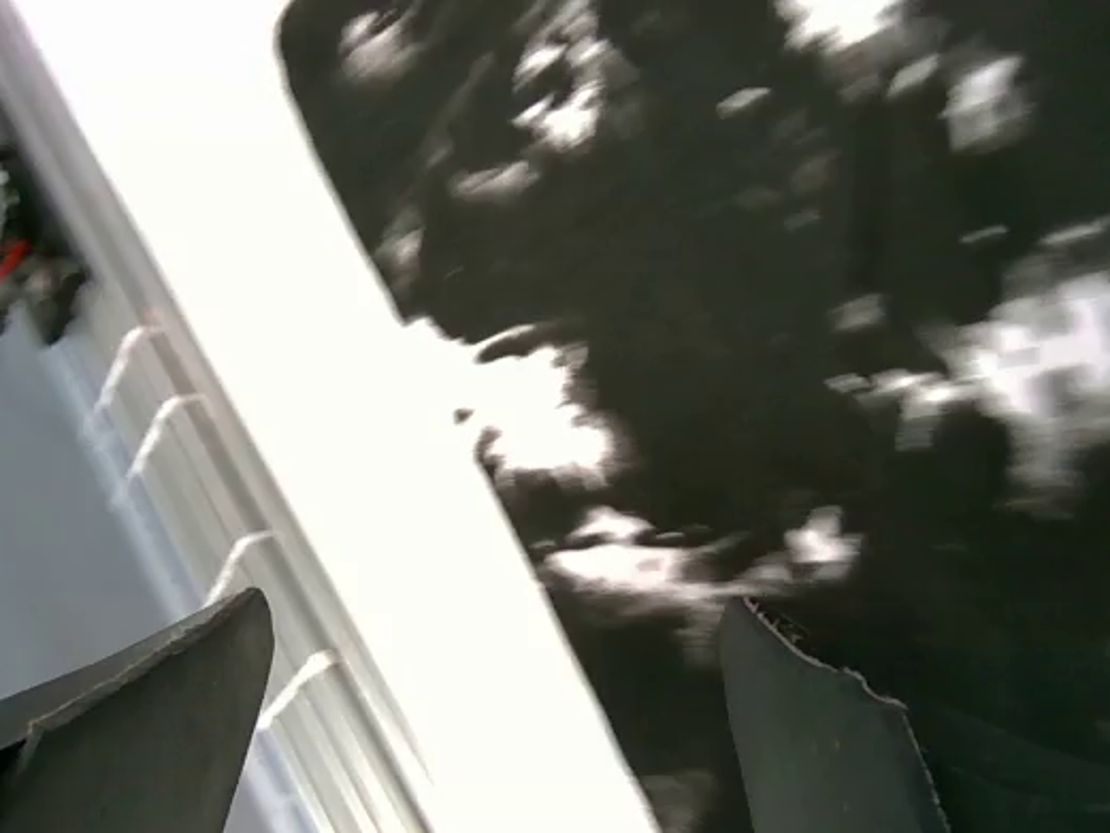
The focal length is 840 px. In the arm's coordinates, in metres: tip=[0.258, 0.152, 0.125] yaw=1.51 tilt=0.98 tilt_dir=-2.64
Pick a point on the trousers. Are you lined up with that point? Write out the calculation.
Trousers: at (870, 320)
Going straight down, the gripper lands at: (706, 564)
Error right in the image ≈ 0.040 m
Error up in the image ≈ 0.058 m
Image right, in the arm's axes = (cos(yaw), sin(yaw)) = (cos(1.51), sin(1.51)) = (0.061, 0.998)
Image up, in the arm's axes = (-sin(yaw), cos(yaw)) = (-0.998, 0.061)
Move = error right * image right + error up * image up = 0.040 * (0.061, 0.998) + 0.058 * (-0.998, 0.061) = (-0.055, 0.043) m
New position = tip + move = (0.258, 0.152) + (-0.055, 0.043) = (0.203, 0.195) m
Distance to move = sqrt((-0.055)^2 + 0.043^2) = 0.070 m
Lined up (within 0.02 m)? 0.070 >= 0.02, so no
